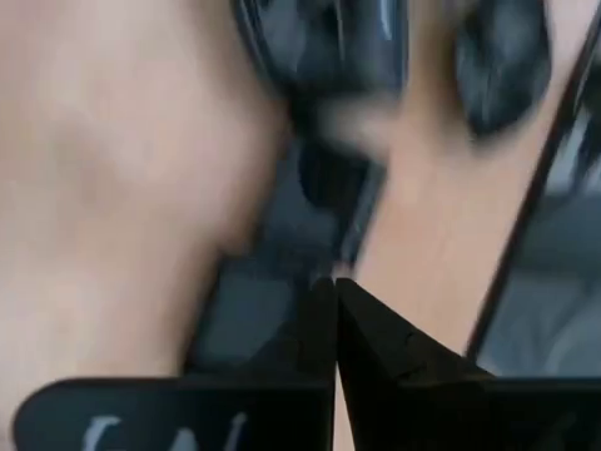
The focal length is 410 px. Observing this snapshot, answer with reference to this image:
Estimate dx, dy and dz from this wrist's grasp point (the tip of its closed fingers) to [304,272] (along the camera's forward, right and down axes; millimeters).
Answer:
(81, -8, 2)

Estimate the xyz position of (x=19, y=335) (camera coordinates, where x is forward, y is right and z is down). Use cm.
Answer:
(14.3, -10.1, 3.9)

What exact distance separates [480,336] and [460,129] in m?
0.154

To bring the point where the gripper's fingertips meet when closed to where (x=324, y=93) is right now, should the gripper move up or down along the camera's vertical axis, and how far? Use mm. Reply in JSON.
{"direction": "up", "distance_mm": 74}

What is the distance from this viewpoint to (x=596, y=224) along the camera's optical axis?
33.5 centimetres

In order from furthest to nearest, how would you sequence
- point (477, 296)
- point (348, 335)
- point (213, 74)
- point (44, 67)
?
1. point (477, 296)
2. point (213, 74)
3. point (44, 67)
4. point (348, 335)

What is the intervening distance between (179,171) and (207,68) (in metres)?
0.043

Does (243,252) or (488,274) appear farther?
(488,274)

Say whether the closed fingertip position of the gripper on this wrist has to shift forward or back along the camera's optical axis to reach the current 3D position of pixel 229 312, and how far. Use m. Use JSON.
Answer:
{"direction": "forward", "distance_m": 0.066}

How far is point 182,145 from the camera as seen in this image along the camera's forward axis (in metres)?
0.162

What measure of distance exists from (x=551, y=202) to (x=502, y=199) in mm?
53

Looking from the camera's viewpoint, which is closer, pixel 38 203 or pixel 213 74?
pixel 38 203

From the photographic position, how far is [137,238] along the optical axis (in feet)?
0.521

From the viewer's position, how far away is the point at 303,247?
18.9cm

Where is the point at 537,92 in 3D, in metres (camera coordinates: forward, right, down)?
(0.243, 0.143, -0.080)

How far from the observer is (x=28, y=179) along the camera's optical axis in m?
0.137

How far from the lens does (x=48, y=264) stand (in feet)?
0.473

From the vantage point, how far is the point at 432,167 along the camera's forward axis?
24.1 centimetres

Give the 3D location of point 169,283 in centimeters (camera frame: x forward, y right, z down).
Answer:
(16.9, -5.5, 2.4)

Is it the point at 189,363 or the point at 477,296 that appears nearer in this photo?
the point at 189,363

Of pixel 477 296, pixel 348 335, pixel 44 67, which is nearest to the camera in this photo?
pixel 348 335

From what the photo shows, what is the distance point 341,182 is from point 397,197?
0.049 metres

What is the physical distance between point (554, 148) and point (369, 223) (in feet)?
0.623

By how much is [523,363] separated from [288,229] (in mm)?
275

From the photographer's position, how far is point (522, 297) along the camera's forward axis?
322mm

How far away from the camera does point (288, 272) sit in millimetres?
187

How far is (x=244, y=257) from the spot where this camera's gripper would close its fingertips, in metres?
0.077
